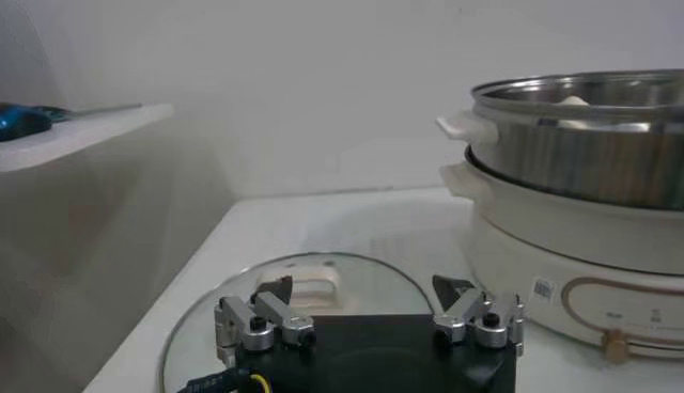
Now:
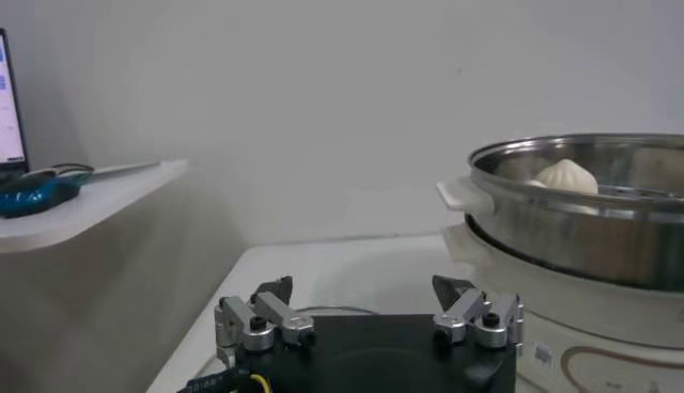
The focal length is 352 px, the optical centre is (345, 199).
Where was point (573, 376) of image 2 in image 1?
[573, 309]
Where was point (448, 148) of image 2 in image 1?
[446, 97]
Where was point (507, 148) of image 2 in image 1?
[511, 87]
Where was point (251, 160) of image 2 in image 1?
[240, 108]
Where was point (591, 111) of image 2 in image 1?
[597, 58]
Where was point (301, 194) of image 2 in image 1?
[293, 145]
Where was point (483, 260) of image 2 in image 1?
[484, 194]
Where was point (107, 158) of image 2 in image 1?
[88, 101]
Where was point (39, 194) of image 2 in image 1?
[3, 121]
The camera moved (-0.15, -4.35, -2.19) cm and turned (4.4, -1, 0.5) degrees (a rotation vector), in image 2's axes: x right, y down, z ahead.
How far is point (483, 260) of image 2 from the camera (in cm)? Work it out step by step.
In image 1: (484, 194)
Lens distortion: small
Corrected for the turn = (484, 194) rotated by (-4.4, 1, -0.5) degrees = (491, 220)
Shift in y = 220 - 260 = -40 px
Pixels from centre = 220 - 199 = 21 px
Depth = (focal length × move down - pixels from centre × move ahead) / shift = (352 × (-4.35) - 21 × (-2.19)) / (-40) = (-1531.2 - (-45.99)) / (-40) = -1485.21 / (-40) = 37.1 cm
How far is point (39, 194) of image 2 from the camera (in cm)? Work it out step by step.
In image 1: (3, 121)
Lens distortion: small
Corrected for the turn = (3, 121) rotated by (-4.4, 1, -0.5) degrees = (19, 153)
Shift in y = 153 - 194 = -41 px
Pixels from centre = 153 - 199 = -46 px
Depth = (focal length × move down - pixels from centre × move ahead) / shift = (352 × (-4.35) - (-46) × (-2.19)) / (-41) = (-1531.2 - 100.74) / (-41) = -1631.94 / (-41) = 39.8 cm
